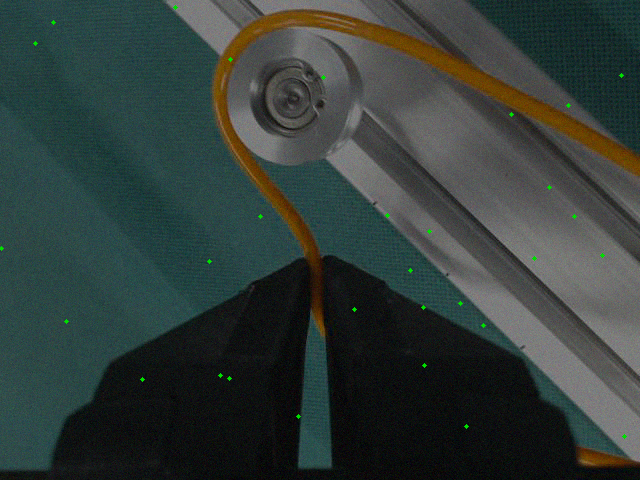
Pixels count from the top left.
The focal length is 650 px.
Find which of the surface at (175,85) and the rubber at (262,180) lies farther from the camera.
the surface at (175,85)

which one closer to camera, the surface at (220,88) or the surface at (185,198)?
the surface at (220,88)

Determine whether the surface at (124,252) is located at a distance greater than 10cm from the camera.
yes

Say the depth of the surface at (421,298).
23.1cm

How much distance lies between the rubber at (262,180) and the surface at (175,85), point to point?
9.9cm

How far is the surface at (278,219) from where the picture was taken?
24.0cm

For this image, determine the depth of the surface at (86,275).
26.8cm

